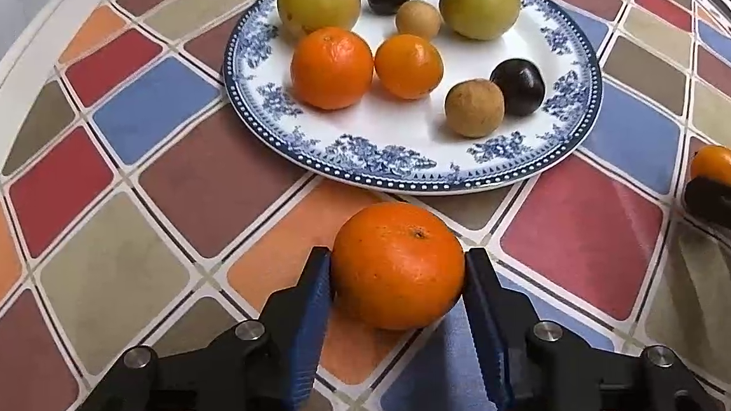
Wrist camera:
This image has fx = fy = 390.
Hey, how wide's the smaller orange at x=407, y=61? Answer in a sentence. To grasp the smaller orange at x=407, y=61, the gripper must open about 3.3 cm.
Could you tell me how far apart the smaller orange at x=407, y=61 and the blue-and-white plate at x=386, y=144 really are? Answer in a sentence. In the real scene, the smaller orange at x=407, y=61 and the blue-and-white plate at x=386, y=144 are separated by 4.1 cm, point to point.
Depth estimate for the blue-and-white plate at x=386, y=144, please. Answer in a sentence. The distance from the camera to the blue-and-white plate at x=386, y=144 is 16.9 cm.
